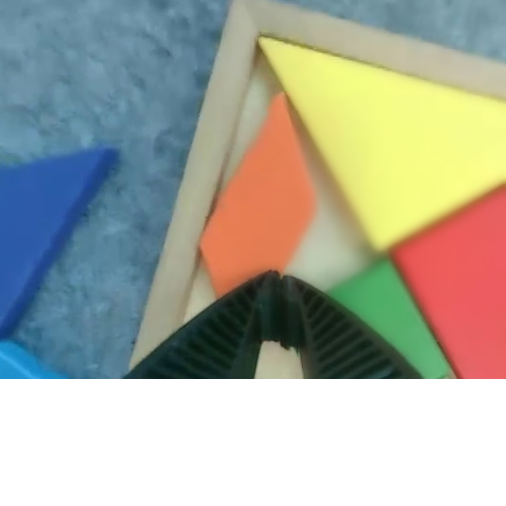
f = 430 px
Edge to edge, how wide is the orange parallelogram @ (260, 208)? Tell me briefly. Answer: 2.6 cm or so.
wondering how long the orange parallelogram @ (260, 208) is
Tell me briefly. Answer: I make the orange parallelogram @ (260, 208) about 5.0 cm.
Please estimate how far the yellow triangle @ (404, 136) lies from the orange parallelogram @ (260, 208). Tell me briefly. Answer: Just about 4.6 cm.
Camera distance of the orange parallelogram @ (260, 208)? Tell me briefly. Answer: Roughly 12.5 cm from the viewpoint.
